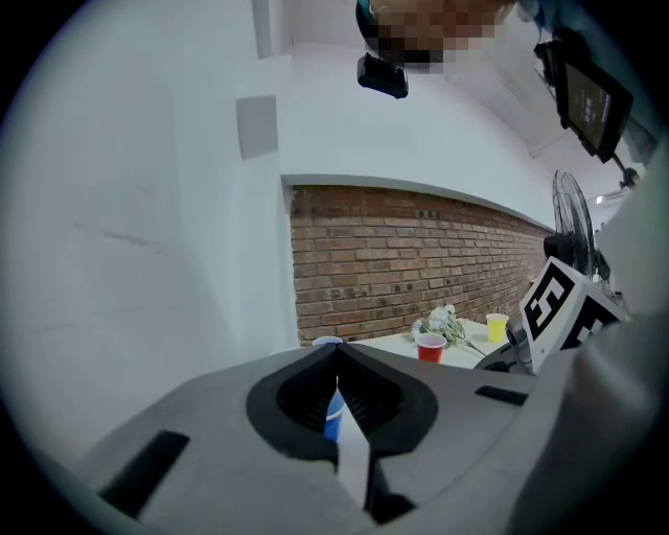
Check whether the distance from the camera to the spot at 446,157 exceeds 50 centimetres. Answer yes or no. yes
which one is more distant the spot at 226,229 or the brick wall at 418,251 the brick wall at 418,251
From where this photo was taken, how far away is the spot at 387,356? ~8.4 centimetres
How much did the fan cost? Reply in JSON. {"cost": null, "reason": "The price can't be told from the photo."}
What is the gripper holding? Apparently a blue cup, mostly hidden
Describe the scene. A grey and black gripper is in the foreground, facing a white room with a brick wall set back in an opening. On a white table are coloured cups and a bunch of white flowers with green stems. To the right are a white block with black-and-white markers and a fan, and a person with a blurred face is partly visible at the top.
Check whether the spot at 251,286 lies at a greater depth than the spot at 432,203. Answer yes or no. no
